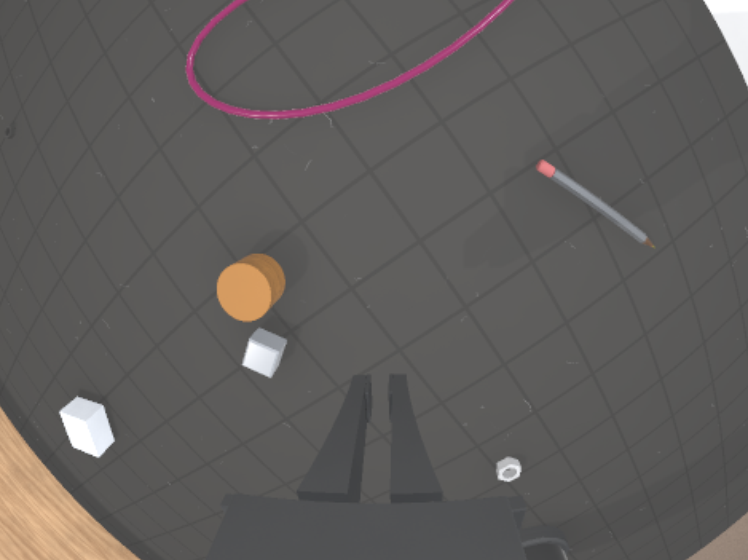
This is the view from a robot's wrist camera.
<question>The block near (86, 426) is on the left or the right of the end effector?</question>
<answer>left</answer>
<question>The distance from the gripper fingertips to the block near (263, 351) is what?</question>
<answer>11.0 centimeters</answer>
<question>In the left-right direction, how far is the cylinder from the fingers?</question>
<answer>left: 8.2 centimeters</answer>
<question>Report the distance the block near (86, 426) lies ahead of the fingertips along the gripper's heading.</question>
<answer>6.1 centimeters</answer>
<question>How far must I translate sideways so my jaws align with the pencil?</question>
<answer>right: 14.0 centimeters</answer>
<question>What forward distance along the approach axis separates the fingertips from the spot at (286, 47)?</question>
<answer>9.5 centimeters</answer>
